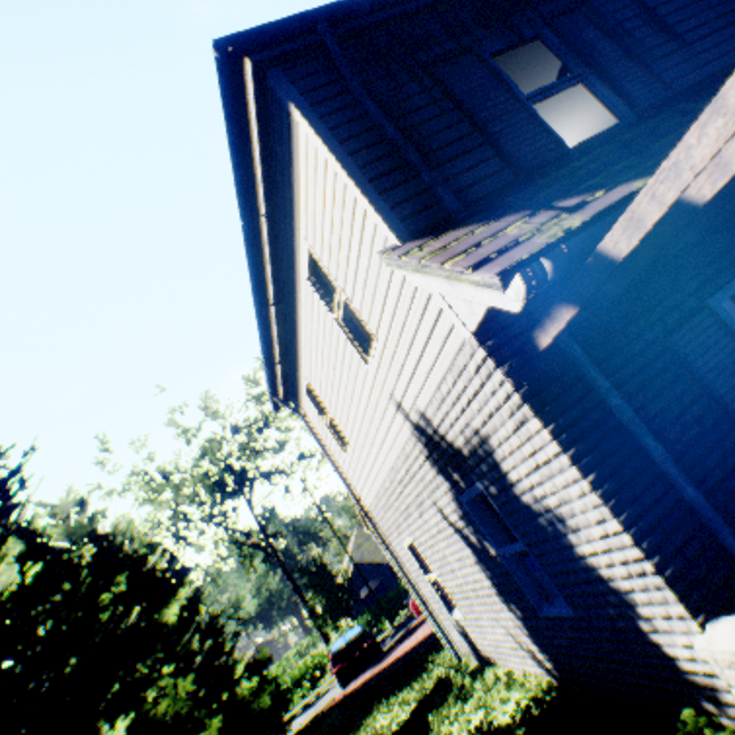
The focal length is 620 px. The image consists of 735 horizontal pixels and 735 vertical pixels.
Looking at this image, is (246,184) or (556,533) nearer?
(556,533)

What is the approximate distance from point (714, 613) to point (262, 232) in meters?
6.53

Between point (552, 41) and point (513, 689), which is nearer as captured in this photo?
point (552, 41)

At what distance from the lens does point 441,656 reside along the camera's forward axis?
14.7 meters

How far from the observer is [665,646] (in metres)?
5.04

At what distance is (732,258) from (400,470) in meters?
5.65

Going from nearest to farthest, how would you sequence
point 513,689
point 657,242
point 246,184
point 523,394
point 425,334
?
point 657,242 < point 523,394 < point 425,334 < point 246,184 < point 513,689

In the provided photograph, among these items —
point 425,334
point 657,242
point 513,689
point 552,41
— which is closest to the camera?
point 657,242

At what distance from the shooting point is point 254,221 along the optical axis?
7969 millimetres

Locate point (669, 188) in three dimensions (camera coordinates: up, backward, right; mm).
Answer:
(891, -2867, 1508)

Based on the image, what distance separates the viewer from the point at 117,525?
22.8m

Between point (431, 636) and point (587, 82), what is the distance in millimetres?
15205

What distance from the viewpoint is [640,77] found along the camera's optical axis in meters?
6.27

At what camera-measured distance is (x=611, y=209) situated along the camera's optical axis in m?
4.10

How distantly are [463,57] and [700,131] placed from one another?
422cm

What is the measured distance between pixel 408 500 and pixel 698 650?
19.7 feet

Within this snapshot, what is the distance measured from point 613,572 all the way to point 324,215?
4346 mm

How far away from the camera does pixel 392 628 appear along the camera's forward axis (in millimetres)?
45191

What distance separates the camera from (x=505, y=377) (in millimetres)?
4949

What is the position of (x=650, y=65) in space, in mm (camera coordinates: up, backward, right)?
(3442, -6395, 3222)

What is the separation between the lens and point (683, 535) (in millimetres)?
4631

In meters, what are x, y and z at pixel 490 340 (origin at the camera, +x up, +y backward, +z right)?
(0.24, -5.05, 1.02)

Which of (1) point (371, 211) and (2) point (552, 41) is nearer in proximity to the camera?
(1) point (371, 211)
